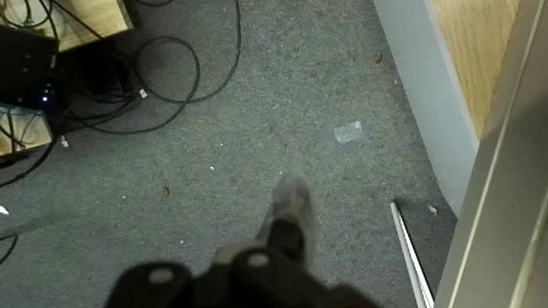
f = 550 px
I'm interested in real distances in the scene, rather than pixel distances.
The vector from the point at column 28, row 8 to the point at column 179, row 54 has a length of 1.0 ft.
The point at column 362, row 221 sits 4.6 ft from the camera.
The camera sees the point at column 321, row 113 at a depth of 4.3 ft.
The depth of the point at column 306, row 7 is 4.1 ft.
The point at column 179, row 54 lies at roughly 4.3 ft from the camera.
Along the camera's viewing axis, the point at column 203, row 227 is 4.7 ft out.
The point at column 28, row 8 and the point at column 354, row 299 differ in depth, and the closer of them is the point at column 354, row 299.
